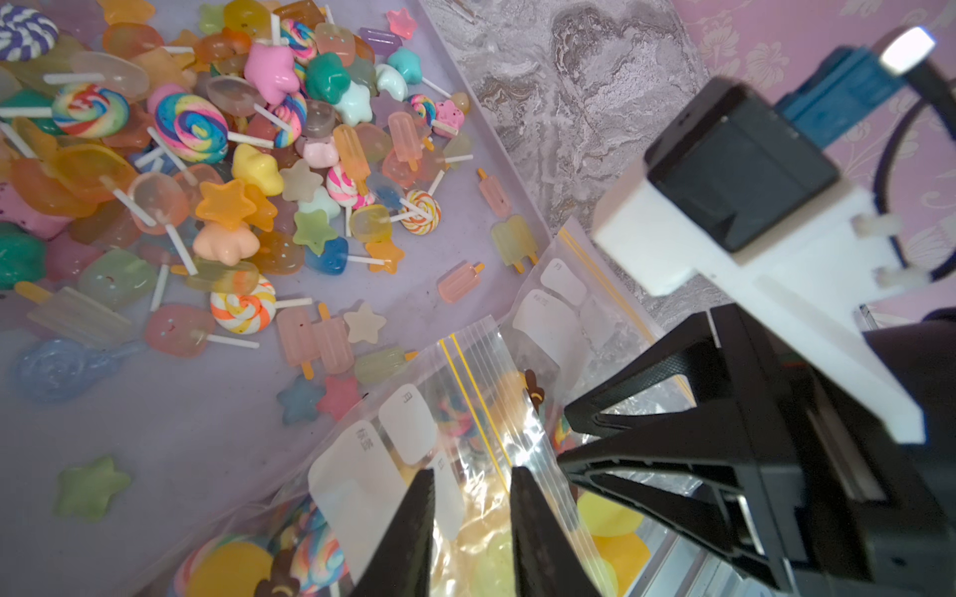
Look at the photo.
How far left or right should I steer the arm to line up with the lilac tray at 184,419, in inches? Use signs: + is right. -5.0
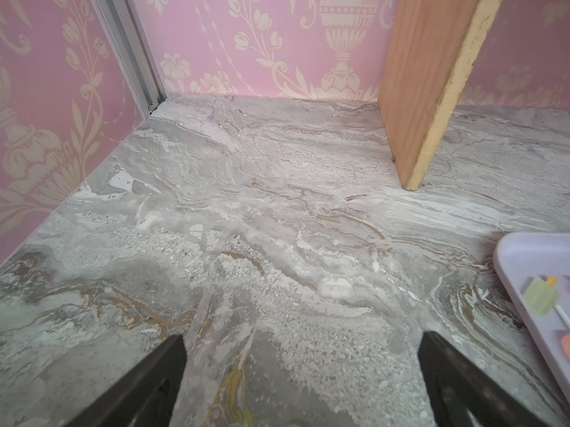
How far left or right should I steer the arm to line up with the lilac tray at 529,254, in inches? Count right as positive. +7.0
